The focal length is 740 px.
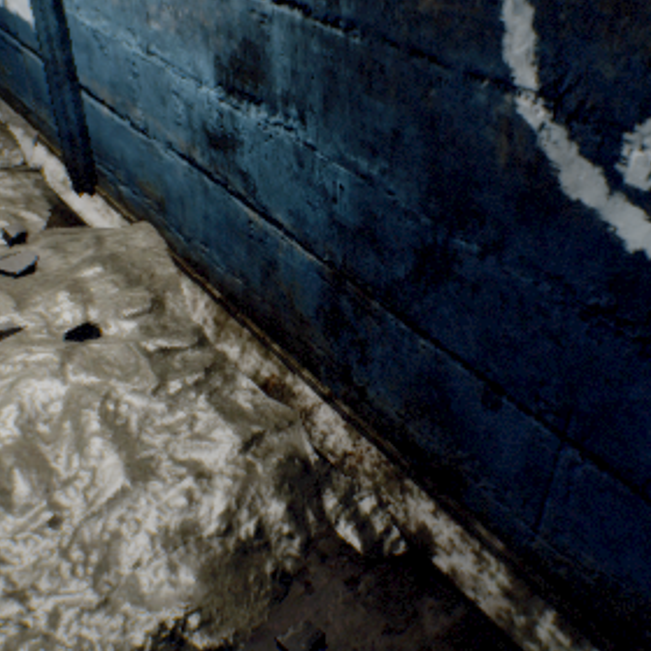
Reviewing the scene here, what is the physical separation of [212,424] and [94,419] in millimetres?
341

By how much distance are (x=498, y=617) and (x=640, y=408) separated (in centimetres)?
76

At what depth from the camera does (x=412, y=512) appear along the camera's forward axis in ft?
6.63

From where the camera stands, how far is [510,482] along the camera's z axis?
1723 mm

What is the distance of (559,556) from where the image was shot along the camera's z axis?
170cm

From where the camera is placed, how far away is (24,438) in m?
2.17

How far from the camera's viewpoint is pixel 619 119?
1.11 meters

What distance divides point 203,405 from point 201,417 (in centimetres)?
5

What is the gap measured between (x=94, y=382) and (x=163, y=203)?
0.72 meters

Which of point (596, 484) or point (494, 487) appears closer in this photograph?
point (596, 484)

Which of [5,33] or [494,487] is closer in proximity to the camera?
[494,487]

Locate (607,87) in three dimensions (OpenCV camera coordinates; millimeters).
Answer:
(432, -367, 1102)

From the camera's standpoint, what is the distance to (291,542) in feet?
6.56

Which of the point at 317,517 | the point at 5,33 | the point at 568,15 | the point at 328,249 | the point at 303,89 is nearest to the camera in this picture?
the point at 568,15

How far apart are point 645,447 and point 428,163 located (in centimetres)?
67

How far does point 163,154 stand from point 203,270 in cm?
43

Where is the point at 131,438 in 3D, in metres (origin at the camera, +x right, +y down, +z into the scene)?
(-0.56, 0.32, 2.19)

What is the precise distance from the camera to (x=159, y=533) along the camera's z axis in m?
1.96

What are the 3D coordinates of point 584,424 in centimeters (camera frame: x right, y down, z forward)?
(50, 18, 145)

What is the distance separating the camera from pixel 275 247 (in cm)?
214

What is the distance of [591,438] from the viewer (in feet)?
4.78

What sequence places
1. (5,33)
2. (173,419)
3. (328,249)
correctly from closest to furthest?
(328,249) → (173,419) → (5,33)

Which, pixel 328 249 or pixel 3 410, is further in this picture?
pixel 3 410
